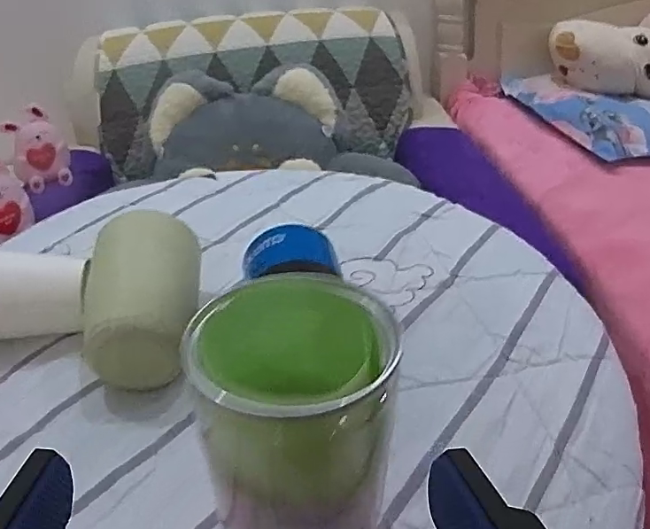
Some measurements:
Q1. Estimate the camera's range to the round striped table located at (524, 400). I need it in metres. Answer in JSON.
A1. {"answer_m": 0.299}

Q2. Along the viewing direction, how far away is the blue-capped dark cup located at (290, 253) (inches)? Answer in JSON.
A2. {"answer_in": 12.9}

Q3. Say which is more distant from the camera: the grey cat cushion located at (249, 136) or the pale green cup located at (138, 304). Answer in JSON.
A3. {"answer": "grey cat cushion"}

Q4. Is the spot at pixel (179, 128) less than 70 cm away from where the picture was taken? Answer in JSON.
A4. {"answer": false}

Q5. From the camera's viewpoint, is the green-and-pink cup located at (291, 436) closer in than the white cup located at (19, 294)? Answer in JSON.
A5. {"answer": true}

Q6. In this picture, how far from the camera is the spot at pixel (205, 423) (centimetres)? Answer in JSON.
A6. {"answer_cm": 15.7}

